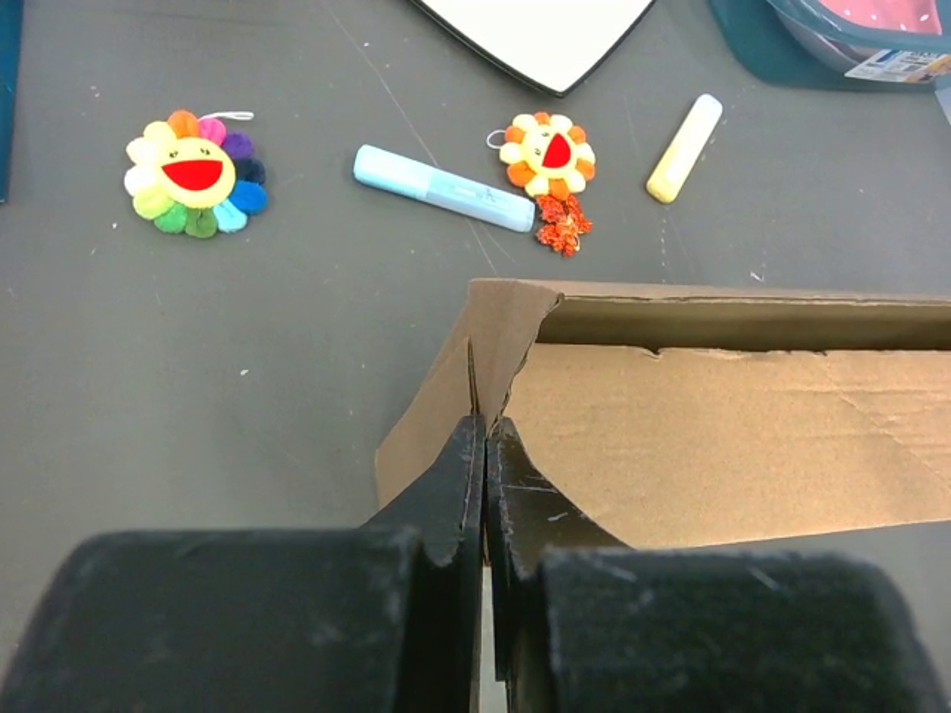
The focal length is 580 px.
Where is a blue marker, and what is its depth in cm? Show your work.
Position in the image: (381, 170)
Edge pixels: (356, 160), (533, 220)
Size in the image = √((533 − 356)² + (220 − 160)²) = 187 px
True size ≈ 11.8 cm
Distance = focal length × true size ÷ size in the image = 580 × 11.8 ÷ 187 = 36.6 cm
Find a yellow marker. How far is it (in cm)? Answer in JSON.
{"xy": [664, 184], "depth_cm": 42.7}
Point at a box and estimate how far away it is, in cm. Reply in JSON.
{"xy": [694, 415], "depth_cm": 17.9}
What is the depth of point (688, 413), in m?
0.179
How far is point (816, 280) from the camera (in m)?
0.464
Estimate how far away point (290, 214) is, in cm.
34.5
